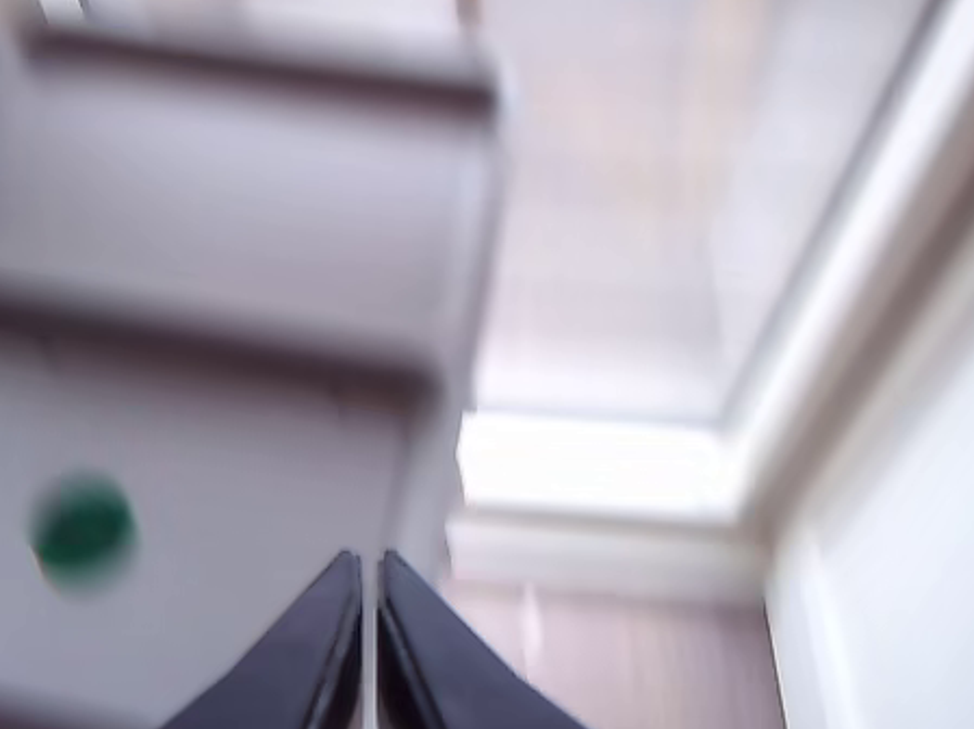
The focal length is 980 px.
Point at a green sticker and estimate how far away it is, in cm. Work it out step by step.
Position in the image: (85, 523)
Edges: (35, 545), (131, 513)
Apparent size = √((131 − 35)² + (545 − 513)²) = 101 px
Actual size ≈ 3.4 cm
Depth = focal length × actual size / apparent size = 980 × 3.4 / 101 = 33.0 cm
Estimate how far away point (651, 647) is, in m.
0.94
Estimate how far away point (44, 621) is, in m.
0.32
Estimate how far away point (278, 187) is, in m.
0.41
